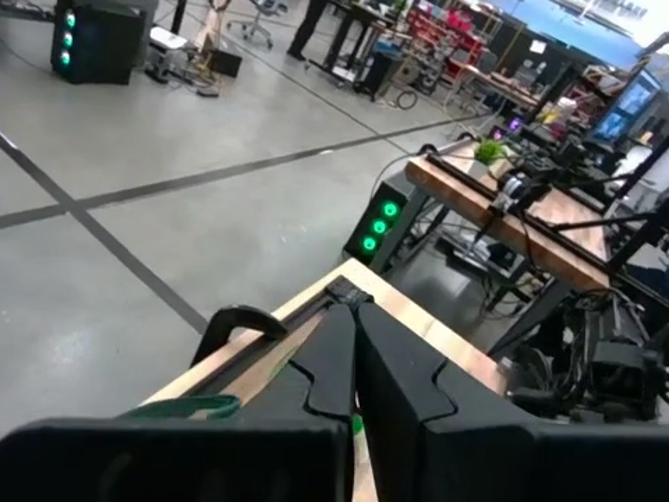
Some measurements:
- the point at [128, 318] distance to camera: 1.6 metres
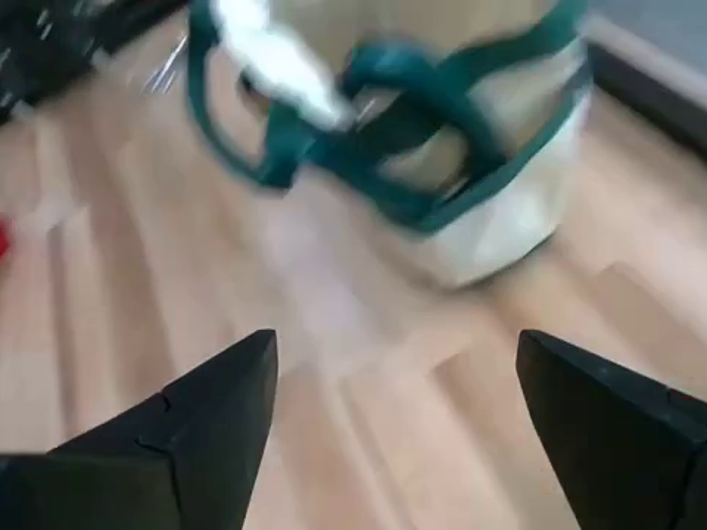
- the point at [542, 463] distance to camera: 0.2 metres
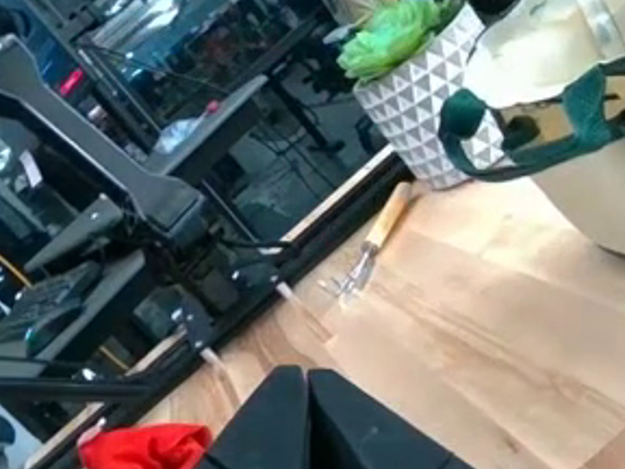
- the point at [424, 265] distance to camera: 0.6 metres
